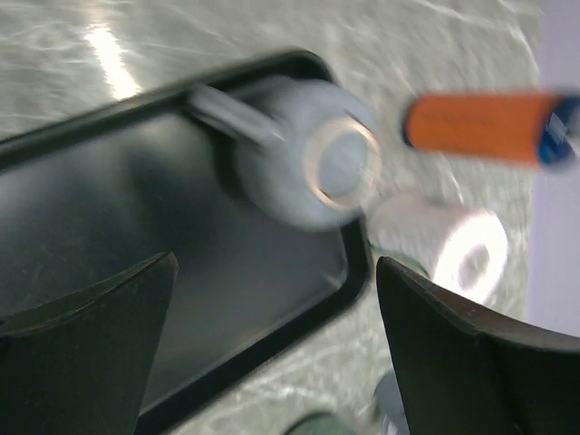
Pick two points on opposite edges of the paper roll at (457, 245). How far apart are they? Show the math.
Actual span: about 12.9 cm
Edges: (375, 207), (503, 266)
Apparent span = sqrt((503 - 375)^2 + (266 - 207)^2) = 141 px
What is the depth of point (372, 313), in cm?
40.5
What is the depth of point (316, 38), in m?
0.278
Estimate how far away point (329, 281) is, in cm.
35.4
